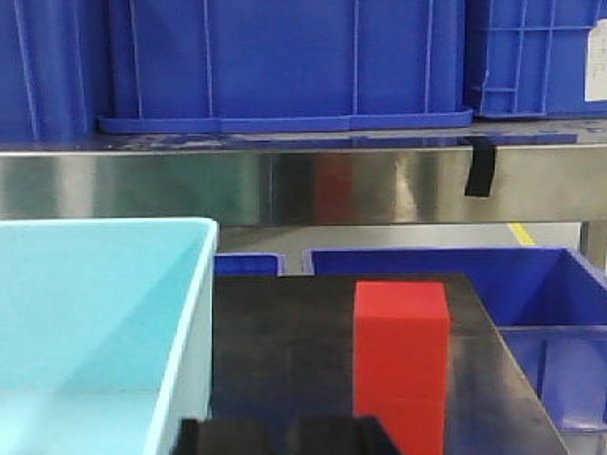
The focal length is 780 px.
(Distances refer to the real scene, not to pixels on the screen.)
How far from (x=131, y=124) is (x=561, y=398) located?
728 millimetres

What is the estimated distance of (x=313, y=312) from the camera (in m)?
0.544

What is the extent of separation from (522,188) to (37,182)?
1.169ft

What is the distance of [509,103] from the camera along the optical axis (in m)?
0.747

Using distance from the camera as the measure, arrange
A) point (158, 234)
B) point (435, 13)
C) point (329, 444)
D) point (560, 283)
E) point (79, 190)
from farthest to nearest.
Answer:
1. point (560, 283)
2. point (435, 13)
3. point (79, 190)
4. point (158, 234)
5. point (329, 444)

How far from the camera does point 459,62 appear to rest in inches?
29.26

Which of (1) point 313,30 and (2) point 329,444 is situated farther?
(1) point 313,30

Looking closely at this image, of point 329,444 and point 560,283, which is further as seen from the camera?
point 560,283

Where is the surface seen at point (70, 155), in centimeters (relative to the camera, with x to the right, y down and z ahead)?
(-16.9, -5.2, 56.6)

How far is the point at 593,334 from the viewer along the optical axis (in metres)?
1.055

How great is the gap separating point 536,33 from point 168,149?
36.3 cm

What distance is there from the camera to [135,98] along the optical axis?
0.738m

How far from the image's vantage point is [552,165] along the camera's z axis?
0.578 m

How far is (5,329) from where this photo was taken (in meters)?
0.423

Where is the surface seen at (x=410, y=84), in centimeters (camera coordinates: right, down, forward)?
(9.9, -13.2, 73.6)

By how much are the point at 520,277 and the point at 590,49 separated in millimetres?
631

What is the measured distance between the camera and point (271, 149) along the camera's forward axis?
1.882 feet
